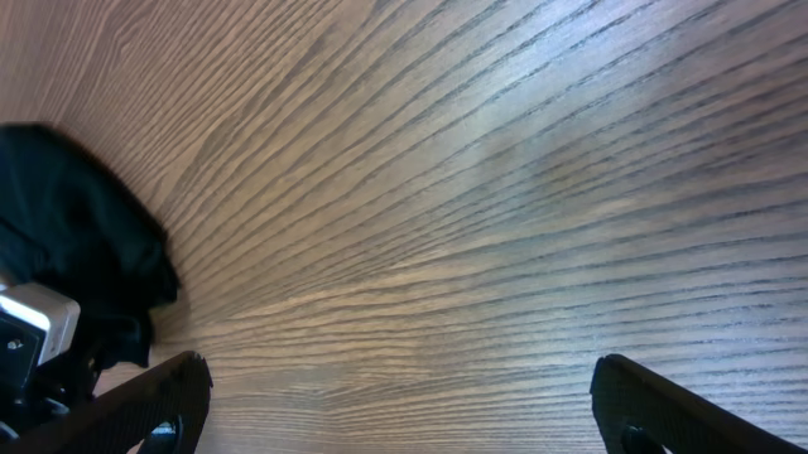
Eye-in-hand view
### Along the direction of approach, how far does the black fabric garment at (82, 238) lie ahead of the tips? Reply in plain English.
Looking down the gripper's axis, the fingertips are behind the black fabric garment by 22.5cm.

### Is the gripper more to the left than the black fabric garment is?
no

